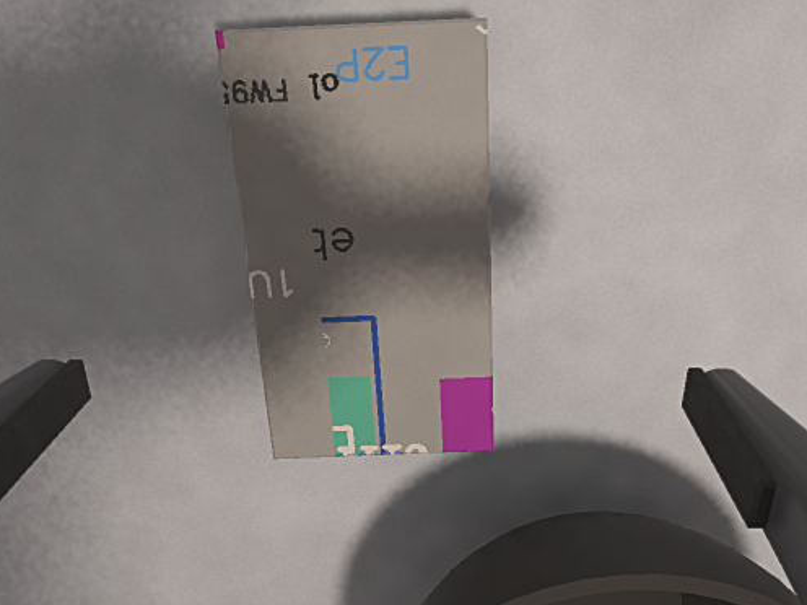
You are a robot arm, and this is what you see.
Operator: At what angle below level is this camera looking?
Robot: approx. 71°
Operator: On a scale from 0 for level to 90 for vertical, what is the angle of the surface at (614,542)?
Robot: approx. 80°
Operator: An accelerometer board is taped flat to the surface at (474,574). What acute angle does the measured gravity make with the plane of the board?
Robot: approx. 13°
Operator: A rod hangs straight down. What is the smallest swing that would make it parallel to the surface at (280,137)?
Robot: approx. 90°
